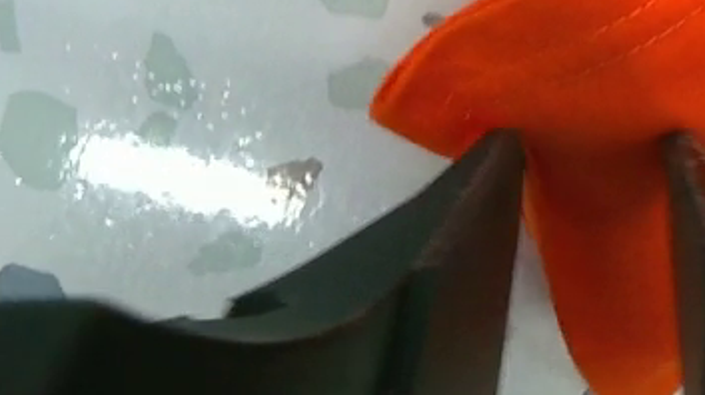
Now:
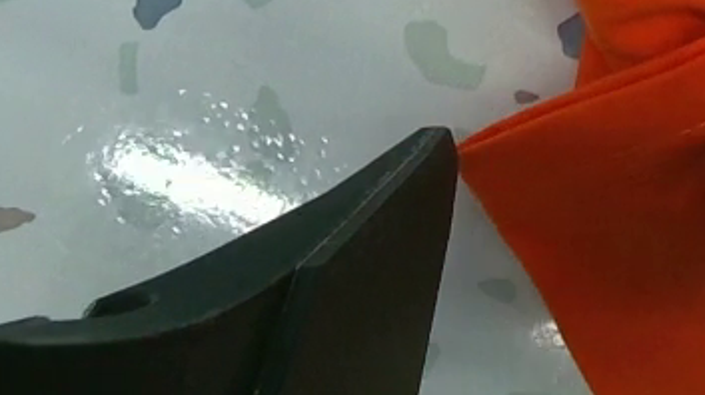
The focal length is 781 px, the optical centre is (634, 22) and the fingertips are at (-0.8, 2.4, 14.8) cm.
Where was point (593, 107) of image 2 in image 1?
[500, 14]
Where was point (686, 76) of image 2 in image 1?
out of view
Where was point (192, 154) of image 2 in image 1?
[87, 109]
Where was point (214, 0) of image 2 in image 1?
out of view
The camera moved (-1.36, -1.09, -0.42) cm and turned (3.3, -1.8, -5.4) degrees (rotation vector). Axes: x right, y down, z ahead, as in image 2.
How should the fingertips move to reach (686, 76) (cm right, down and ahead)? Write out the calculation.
Same point in image 1: out of view, so can't triangulate
Estimated depth ≈ 14.6 cm
Right of the camera = (x − centre x) × depth / focal length = (686 − 634) × 14.6 / 781 = 1.0 cm
Down from the camera = (y − centre y) × depth / focal length = (76 − 22) × 14.6 / 781 = 1.0 cm
From the fingertips = (right, down, depth) − fingertips = (1.0, 1.0, 14.6) − (-0.8, 2.4, 14.8) = (1.8, -1.4, -0.2) cm
Would closing now pinch that exact spot? maybe
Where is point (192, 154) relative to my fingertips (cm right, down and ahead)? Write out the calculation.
Same point in image 1: (87, 109)
Lens distortion: small
Without the rotation = (87, 109) rotated by (-3.3, 1.8, 5.4) degrees = (112, 102)
Shift in x = 112 − 192 = -80 px
Pixels from centre = 112 − 634 = -522 px
Depth = (focal length × move right − pixels from centre × move ahead) / shift = (781 × (-1.36) − (-522) × (-0.42)) / (-80) = (-1062.16 − 219.24) / (-80) = -1281.4 / (-80) = 16.0 cm
Right of the camera = (x − centre x) × depth / focal length = (192 − 634) × 16.0 / 781 = -9.1 cm
Down from the camera = (y − centre y) × depth / focal length = (154 − 22) × 16.0 / 781 = 2.7 cm
From the fingertips = (right, down, depth) − fingertips = (-9.1, 2.7, 16.0) − (-0.8, 2.4, 14.8) = (-8.3, 0.3, 1.2) cm
Would closing now pinch that exact spot? no
